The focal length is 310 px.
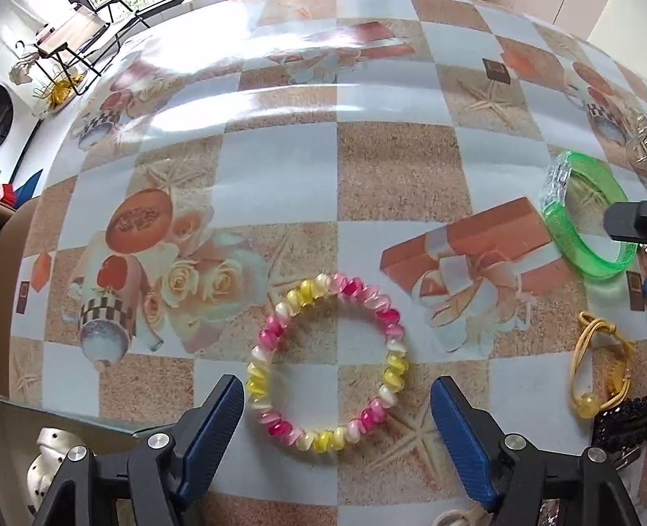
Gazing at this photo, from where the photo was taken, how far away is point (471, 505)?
0.093 meters

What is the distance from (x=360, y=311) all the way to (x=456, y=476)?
86mm

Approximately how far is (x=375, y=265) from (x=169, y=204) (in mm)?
116

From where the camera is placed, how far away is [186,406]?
0.120 m

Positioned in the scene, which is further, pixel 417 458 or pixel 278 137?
pixel 278 137

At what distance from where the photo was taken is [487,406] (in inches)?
4.24

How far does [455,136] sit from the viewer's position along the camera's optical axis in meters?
0.151

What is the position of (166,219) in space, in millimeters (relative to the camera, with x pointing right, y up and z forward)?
(-86, 26, 152)

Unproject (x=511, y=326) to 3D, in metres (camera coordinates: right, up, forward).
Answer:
(0.085, -0.027, 0.118)

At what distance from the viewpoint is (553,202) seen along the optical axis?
12.7 cm

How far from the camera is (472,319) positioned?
121 mm

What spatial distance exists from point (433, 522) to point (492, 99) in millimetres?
242

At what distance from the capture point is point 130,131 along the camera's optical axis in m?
0.181

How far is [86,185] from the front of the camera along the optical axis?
17.2 centimetres

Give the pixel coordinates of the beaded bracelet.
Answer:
(327, 362)

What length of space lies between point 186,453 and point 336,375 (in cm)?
7.1

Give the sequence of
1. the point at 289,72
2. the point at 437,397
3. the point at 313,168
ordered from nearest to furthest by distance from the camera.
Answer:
the point at 437,397 → the point at 313,168 → the point at 289,72

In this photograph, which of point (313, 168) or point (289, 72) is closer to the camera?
point (313, 168)
